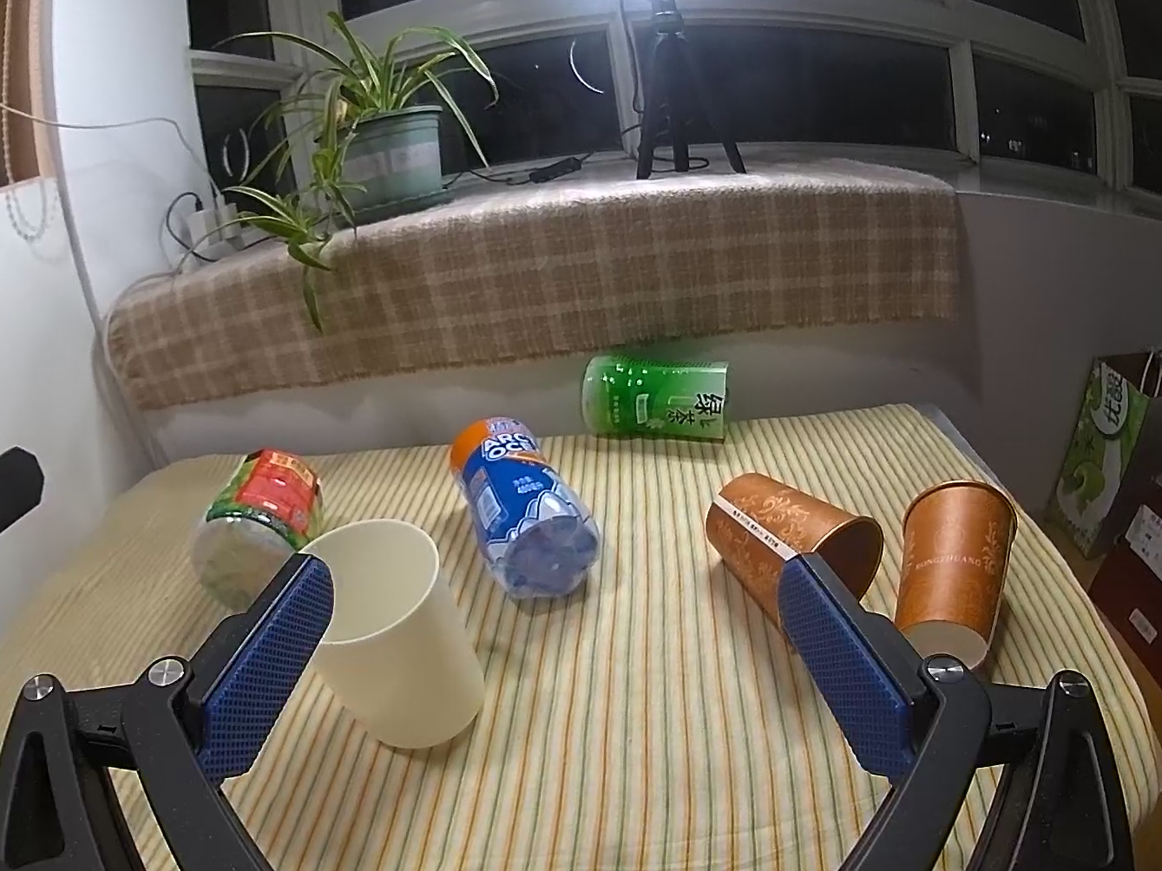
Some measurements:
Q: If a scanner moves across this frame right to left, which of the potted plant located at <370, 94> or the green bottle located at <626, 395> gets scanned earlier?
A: the green bottle
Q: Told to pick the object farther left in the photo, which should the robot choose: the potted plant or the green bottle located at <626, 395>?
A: the potted plant
